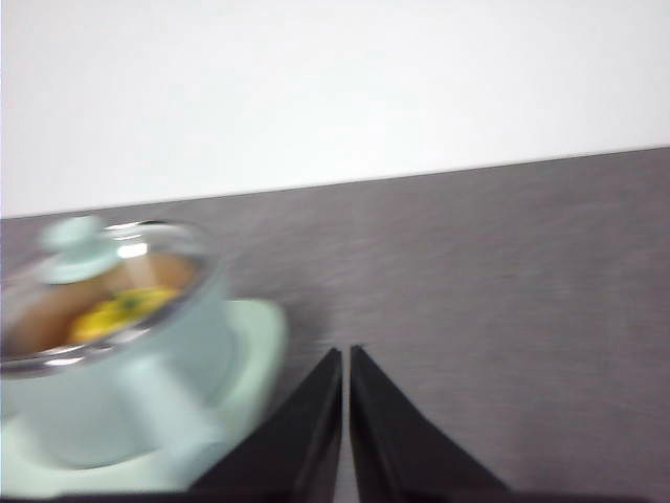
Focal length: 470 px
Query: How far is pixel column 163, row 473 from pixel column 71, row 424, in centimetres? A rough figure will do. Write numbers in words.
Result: Six centimetres.
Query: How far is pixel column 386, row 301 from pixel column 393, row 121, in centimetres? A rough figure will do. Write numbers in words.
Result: Thirty-four centimetres.
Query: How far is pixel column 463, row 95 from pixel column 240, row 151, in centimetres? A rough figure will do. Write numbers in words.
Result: Thirty-six centimetres.
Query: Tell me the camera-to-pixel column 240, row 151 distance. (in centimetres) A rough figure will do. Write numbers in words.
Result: Seventy-seven centimetres.
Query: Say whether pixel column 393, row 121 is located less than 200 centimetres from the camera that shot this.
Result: Yes.
